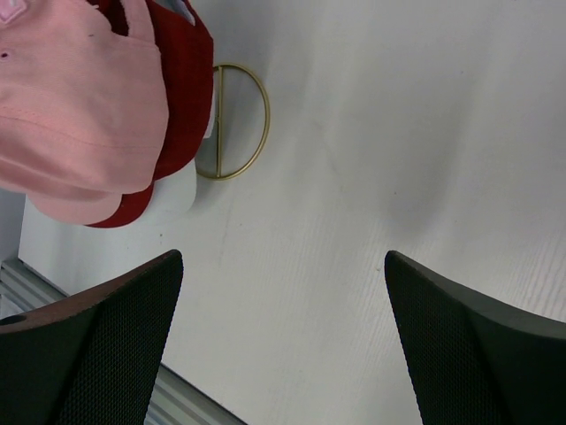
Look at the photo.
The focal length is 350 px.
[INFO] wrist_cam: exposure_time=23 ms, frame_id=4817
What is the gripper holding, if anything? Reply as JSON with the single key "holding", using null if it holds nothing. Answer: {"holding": null}
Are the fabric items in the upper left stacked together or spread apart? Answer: Stacked together
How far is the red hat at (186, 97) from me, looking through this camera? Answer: 24.5 centimeters.
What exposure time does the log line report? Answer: The log line reports an exposure time of 23 ms.
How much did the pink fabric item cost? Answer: Can't tell from the photo
